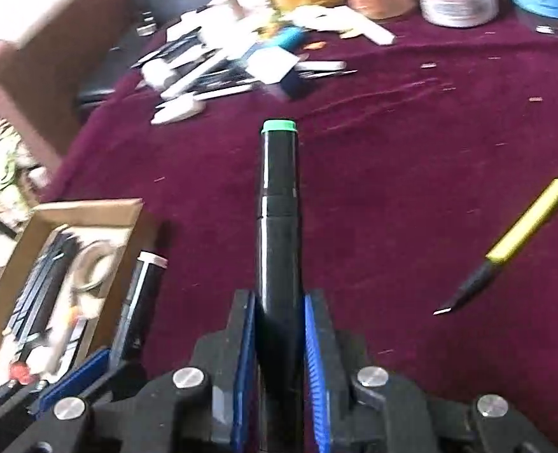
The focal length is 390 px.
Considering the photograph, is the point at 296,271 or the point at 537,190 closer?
the point at 296,271

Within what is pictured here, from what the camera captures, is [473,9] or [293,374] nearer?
[293,374]

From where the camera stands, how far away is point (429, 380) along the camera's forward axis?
207mm

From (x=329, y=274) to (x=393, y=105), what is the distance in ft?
0.576

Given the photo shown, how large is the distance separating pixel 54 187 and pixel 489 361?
56.6 cm

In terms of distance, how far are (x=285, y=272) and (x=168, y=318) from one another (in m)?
0.211

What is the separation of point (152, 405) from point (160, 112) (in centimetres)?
45.0

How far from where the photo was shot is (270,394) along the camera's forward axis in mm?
113

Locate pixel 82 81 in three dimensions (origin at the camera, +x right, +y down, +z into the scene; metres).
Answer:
(-0.817, -0.586, 1.389)

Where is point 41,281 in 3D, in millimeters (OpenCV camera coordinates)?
(-264, 65, 375)

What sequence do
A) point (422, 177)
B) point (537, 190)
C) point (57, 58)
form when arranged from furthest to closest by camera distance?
point (57, 58)
point (422, 177)
point (537, 190)

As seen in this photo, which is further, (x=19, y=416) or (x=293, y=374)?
(x=19, y=416)

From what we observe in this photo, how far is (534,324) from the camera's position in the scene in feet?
0.642

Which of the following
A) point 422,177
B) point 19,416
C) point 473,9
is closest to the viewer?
point 19,416

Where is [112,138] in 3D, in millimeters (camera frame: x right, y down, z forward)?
(-240, -124, 515)

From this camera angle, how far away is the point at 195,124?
1.467ft

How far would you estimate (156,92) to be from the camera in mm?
540

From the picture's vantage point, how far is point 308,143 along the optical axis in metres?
0.354

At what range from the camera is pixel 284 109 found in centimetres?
39.7

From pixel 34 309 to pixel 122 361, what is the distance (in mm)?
248

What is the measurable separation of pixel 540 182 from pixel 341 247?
15.9 centimetres

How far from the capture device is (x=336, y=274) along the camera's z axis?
27.2 cm

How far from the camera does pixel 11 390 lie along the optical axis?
16.8 cm
